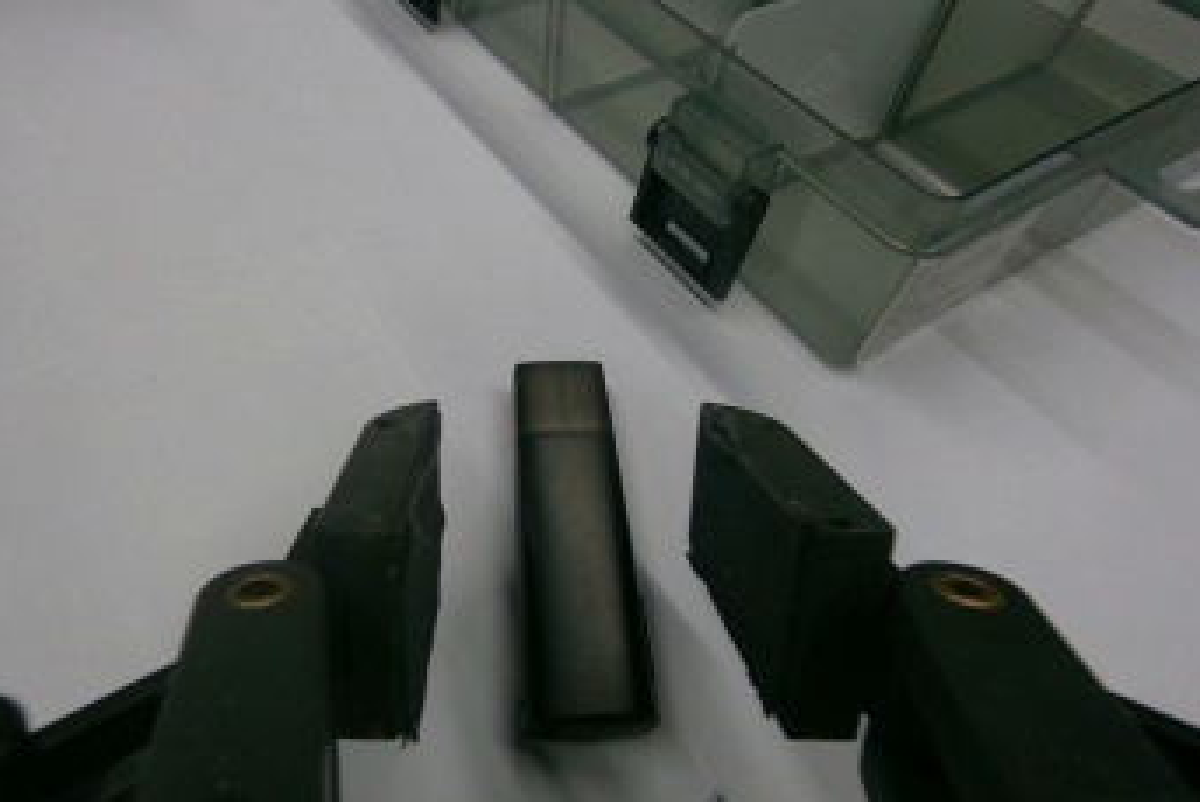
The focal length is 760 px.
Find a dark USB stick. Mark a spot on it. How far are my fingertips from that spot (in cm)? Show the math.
Where the fingertips would meet: pixel (566, 463), depth ≈ 11.2 cm
Dark USB stick: pixel (575, 562), depth ≈ 10.8 cm
Forward = object depth - fingertip depth = 10.8 - 11.2 = -0.4 cm
Right of the fingertips ≈ 0.1 cm
Down from the fingertips ≈ 1.4 cm
Straight-line distance = sqrt(forward^2 + right^2 + down^2) = sqrt((-0.4)^2 + 0.1^2 + 1.4^2) = 1.5 cm
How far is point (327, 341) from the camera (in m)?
0.144
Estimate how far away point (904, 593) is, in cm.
6.4
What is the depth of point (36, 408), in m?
0.134
